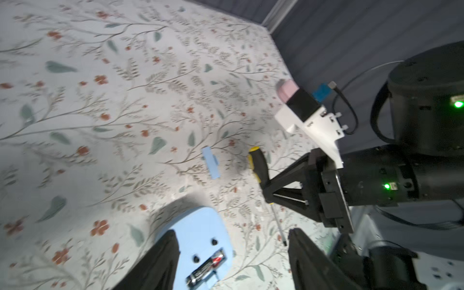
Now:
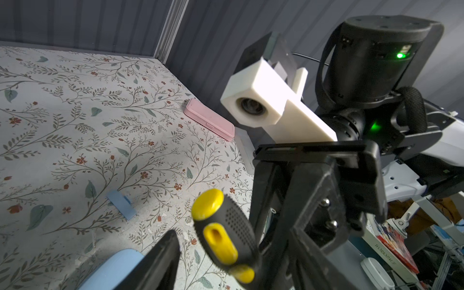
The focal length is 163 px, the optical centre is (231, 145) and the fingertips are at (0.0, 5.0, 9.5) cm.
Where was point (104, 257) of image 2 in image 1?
[190, 203]
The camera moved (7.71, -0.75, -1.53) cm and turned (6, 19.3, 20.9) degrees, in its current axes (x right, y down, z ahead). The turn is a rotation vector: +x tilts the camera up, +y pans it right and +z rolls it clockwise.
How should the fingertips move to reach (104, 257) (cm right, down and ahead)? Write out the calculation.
In image 1: (190, 203)
Lens distortion: small
Without the rotation = (190, 203) rotated by (-6, -19.3, -20.9) degrees = (154, 257)
Disparity in x = 154 - 104 = 50 px
Pixels from centre = 154 - 231 = -77 px
Depth = (focal length · move right - pixels from centre · move ahead) / disparity = (163 · 7.71 - (-77) · (-1.53)) / 50 = (1256.73 - 117.81) / 50 = 1138.92 / 50 = 22.8 cm
Right of the camera ≈ -17.9 cm
Down from the camera ≈ 14.8 cm
From the fingertips = (right, down, depth) - fingertips = (-17.9, 14.8, 22.8) - (0.0, 5.0, 9.5) = (-17.9, 9.8, 13.3) cm
Between the fingers? no
